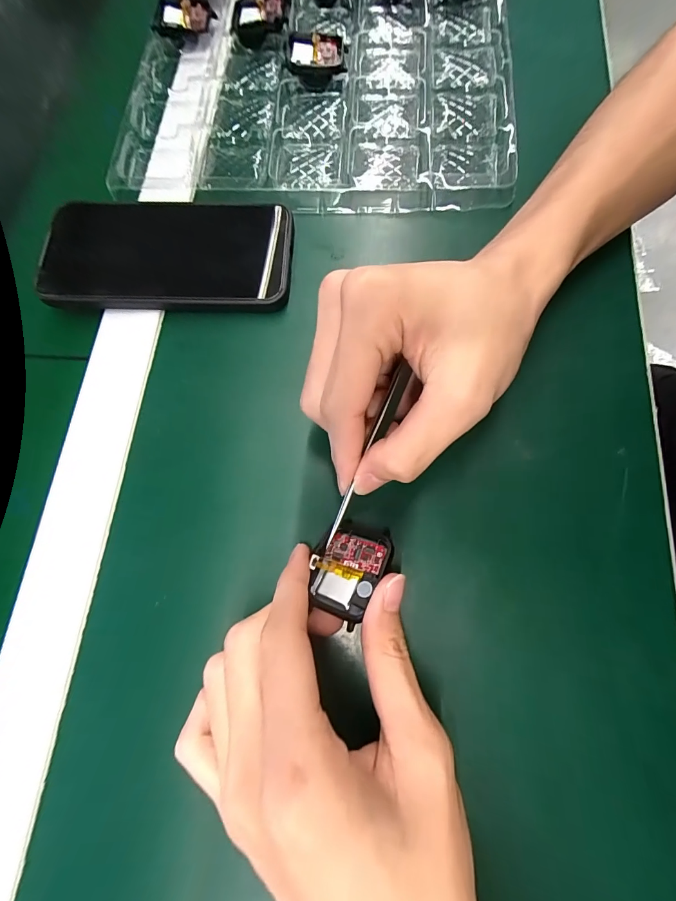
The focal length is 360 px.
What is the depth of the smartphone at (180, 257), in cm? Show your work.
Edge pixels: (41, 255), (292, 258)
Physical size parallel to the image plane ≈ 16.5 cm
Apparent size = √((292 - 41)² + (258 - 255)²) = 251 px
Distance from the camera = focal length × physical size / apparent size = 360 × 16.5 / 251 = 23.7 cm
